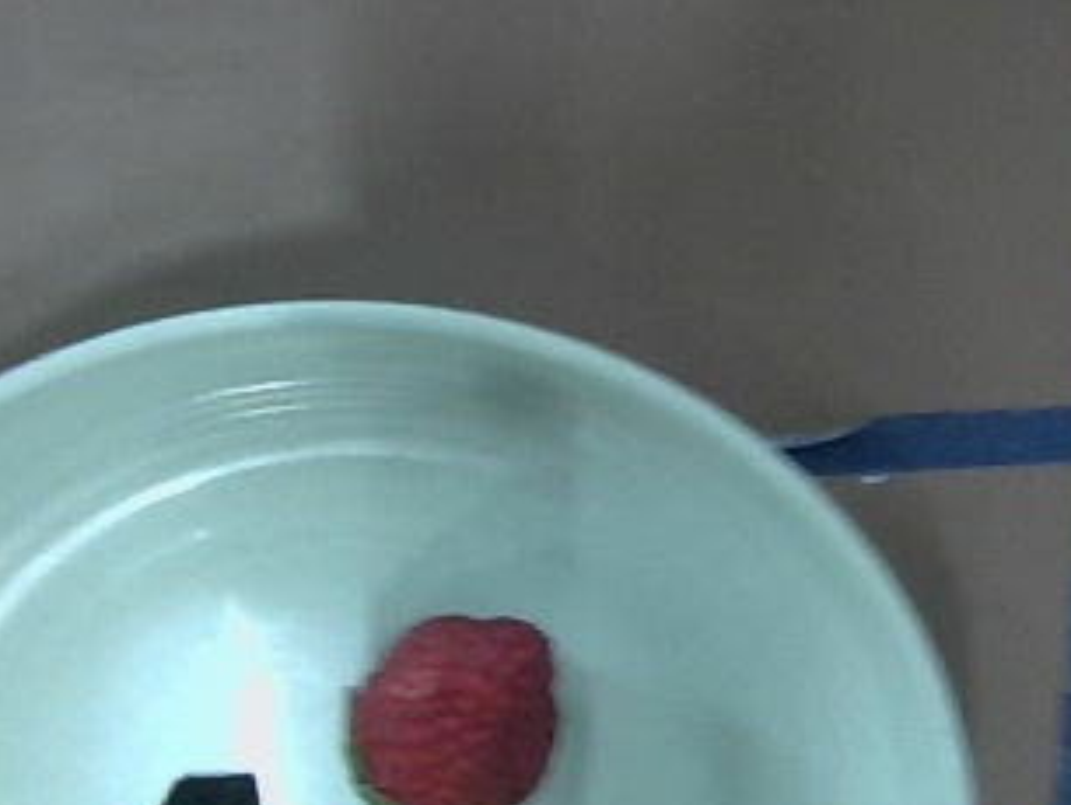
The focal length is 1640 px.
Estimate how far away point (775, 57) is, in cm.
24.1
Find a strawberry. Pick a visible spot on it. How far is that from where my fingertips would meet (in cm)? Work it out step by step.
Where the fingertips would meet: pixel (755, 801), depth ≈ 15.9 cm
Strawberry: pixel (449, 733), depth ≈ 23.7 cm
Forward = object depth − fingertip depth = 23.7 − 15.9 = 7.8 cm
Right of the fingertips ≈ -3.9 cm
Down from the fingertips ≈ 0.9 cm
Total distance = √(forward² + right² + down²) = √(7.8² + (-3.9)² + 0.9²) = 8.8 cm
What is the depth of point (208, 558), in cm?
25.2
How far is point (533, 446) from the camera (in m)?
0.24
